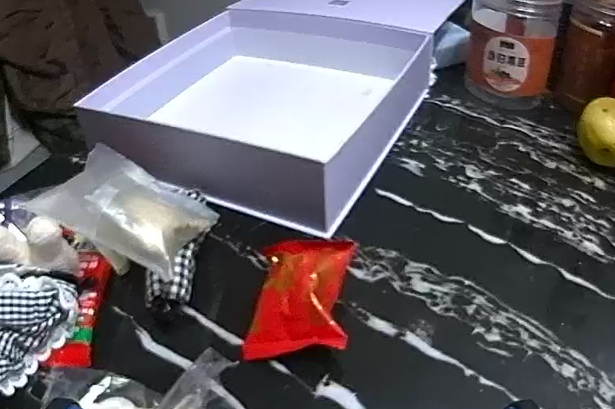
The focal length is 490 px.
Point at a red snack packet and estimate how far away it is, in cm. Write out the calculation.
Pixel: (303, 297)
Opposite edges: (293, 352), (304, 240)
Size in pixels = sqrt((304 - 293)**2 + (352 - 240)**2) = 113 px
True size ~ 6.1 cm
Distance = focal length * true size / size in pixels = 490 * 6.1 / 113 = 26.5 cm
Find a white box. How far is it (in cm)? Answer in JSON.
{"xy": [257, 110], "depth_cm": 41.8}
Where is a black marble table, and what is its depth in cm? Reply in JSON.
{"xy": [461, 272], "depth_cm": 28.3}
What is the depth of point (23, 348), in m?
0.237
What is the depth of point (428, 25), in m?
0.405
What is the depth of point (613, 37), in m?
0.340
